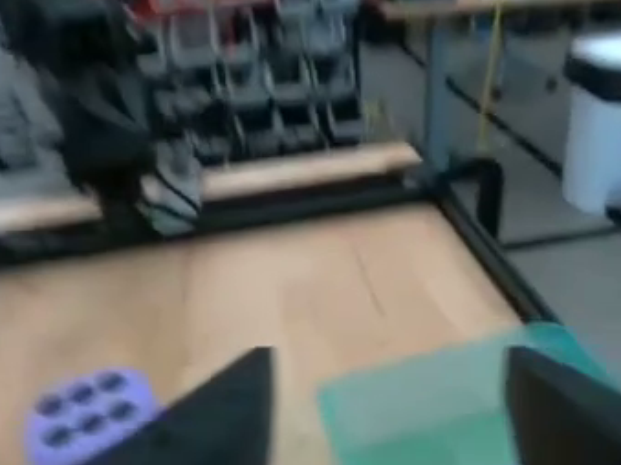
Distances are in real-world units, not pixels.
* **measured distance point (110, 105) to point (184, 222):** 264 mm
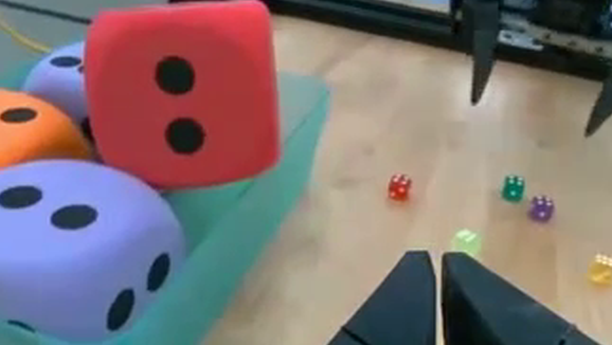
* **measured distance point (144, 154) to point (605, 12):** 360 mm
